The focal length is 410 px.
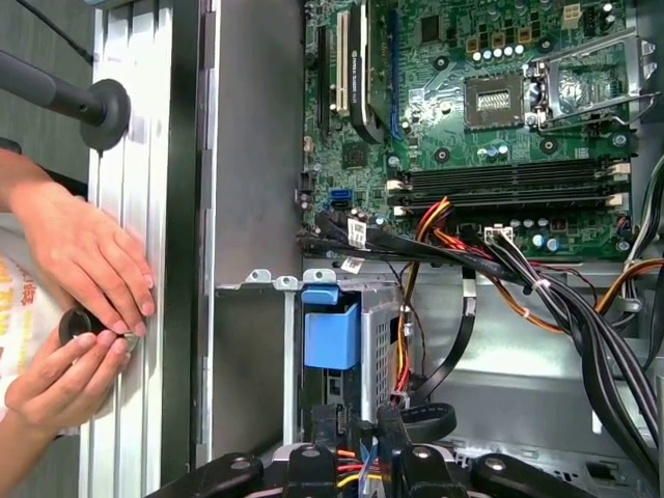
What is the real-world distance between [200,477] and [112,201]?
17.68 inches

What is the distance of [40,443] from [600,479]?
0.51 meters

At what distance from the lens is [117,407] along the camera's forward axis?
457mm

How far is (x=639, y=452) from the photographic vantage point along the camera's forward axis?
0.17m

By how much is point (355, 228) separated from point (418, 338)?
12.4cm

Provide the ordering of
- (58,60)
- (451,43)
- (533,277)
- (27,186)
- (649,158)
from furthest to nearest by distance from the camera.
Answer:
(58,60) > (27,186) > (451,43) > (649,158) > (533,277)

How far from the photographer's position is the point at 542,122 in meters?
0.29

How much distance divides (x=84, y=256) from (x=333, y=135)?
0.28 m

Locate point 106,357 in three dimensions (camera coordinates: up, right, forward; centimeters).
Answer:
(-10.6, -22.7, 41.5)

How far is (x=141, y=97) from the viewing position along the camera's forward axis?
46.4 cm

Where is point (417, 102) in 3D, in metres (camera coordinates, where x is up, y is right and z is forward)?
(0.122, 0.071, 0.330)

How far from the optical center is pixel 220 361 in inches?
10.00

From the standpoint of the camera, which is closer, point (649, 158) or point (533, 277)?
point (533, 277)

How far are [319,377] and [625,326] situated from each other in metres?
0.19

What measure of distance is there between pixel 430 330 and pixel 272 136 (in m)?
0.20

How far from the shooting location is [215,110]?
218 mm

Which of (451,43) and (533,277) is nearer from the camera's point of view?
(533,277)

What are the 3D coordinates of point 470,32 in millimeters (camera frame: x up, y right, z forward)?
(171, 109, 316)

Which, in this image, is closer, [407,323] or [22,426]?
[407,323]

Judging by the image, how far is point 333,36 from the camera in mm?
356

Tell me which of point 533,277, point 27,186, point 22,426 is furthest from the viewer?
point 27,186

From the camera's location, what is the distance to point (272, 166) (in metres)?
0.32

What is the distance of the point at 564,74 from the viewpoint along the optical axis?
0.949 ft
